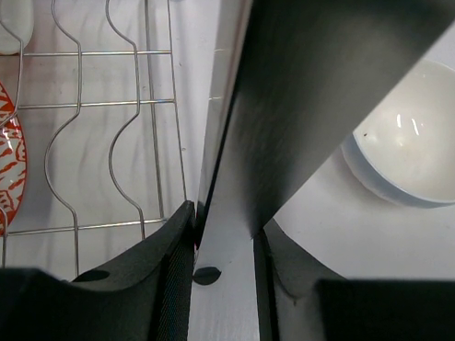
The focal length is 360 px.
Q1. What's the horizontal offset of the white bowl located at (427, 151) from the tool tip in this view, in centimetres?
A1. Right by 16.2 cm

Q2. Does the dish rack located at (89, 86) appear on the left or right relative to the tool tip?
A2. Left

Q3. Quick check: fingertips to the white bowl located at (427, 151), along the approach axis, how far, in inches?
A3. 4.9 in

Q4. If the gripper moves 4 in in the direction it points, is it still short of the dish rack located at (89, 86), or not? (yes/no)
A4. Yes

